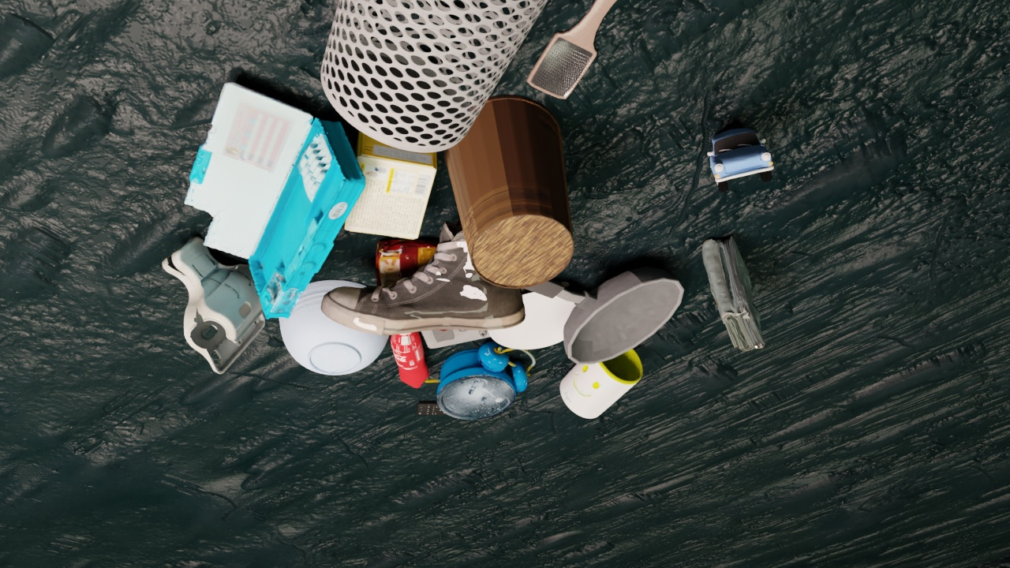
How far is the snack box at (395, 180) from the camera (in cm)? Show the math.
Edges: (398, 149), (384, 236)
Actual span ≈ 9.5 cm
Span in pixels = √((398 − 384)² + (236 − 149)²) = 88 px
Focal length ≈ 720 px
Depth = focal length × actual span ÷ span in pixels = 720 × 9.5 ÷ 88 = 77.7 cm
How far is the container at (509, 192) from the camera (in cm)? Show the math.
Edges: (497, 96), (520, 288)
Actual span ≈ 19.9 cm
Span in pixels = √((520 − 497)² + (288 − 96)²) = 193 px
Depth = focal length × actual span ÷ span in pixels = 720 × 19.9 ÷ 193 = 74.2 cm
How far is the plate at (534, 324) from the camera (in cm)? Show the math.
Edges: (488, 331), (563, 331)
Actual span ≈ 10.3 cm
Span in pixels = 563 − 488 = 75 px
Depth = focal length × actual span ÷ span in pixels = 720 × 10.3 ÷ 75 = 98.9 cm
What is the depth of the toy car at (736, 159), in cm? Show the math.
Edges: (710, 167), (771, 153)
Actual span ≈ 6.6 cm
Span in pixels = √((771 − 710)² + (167 − 153)²) = 63 px
Depth = focal length × actual span ÷ span in pixels = 720 × 6.6 ÷ 63 = 75.4 cm
